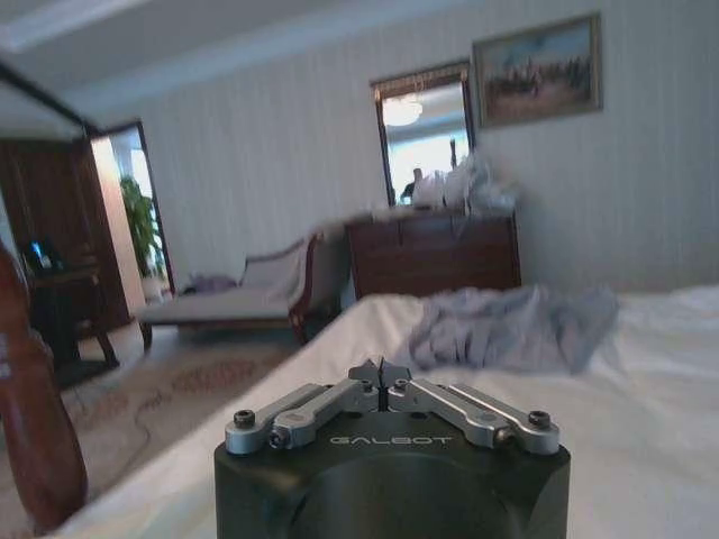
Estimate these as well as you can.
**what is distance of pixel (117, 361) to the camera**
Roughly 340.7 centimeters

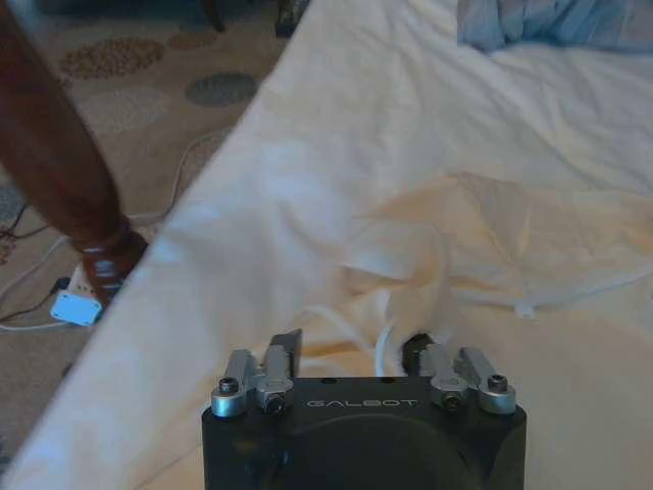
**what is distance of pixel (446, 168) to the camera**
Roughly 44.3 centimeters

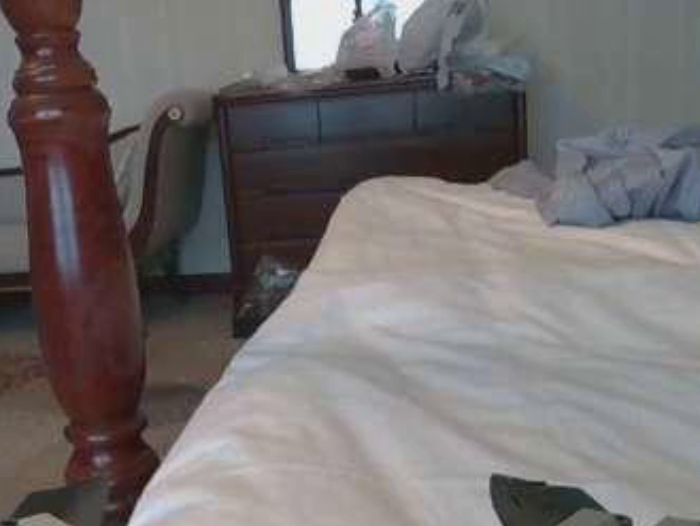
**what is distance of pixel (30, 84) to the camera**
Roughly 69.3 centimeters

